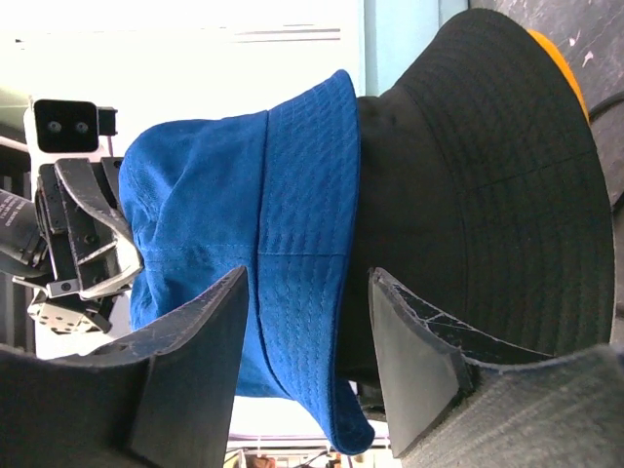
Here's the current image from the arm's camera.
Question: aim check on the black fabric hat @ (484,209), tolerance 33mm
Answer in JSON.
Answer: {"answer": false}

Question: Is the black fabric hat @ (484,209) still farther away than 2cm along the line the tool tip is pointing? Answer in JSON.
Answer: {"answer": true}

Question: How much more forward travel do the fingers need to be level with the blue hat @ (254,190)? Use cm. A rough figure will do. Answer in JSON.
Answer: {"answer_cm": 4}

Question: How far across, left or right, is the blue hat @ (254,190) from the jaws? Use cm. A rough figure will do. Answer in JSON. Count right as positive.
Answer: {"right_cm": -2}

